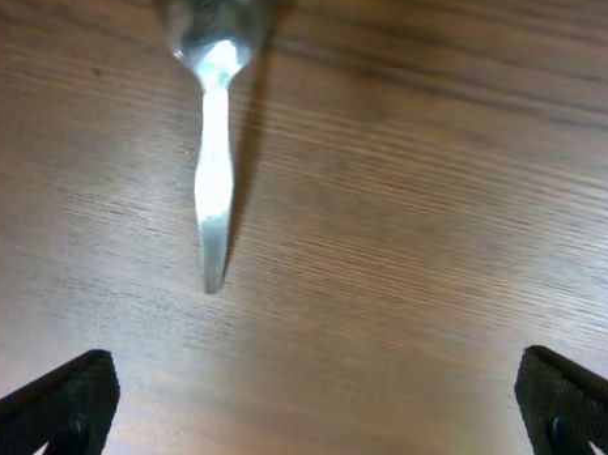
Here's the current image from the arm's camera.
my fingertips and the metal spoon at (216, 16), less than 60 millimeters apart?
no
